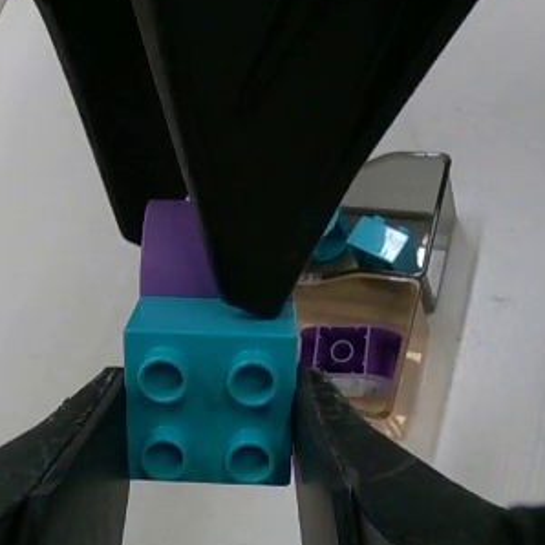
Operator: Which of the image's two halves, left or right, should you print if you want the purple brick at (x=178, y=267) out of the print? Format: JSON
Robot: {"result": "right"}
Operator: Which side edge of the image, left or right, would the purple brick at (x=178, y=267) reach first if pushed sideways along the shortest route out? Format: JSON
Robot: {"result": "left"}
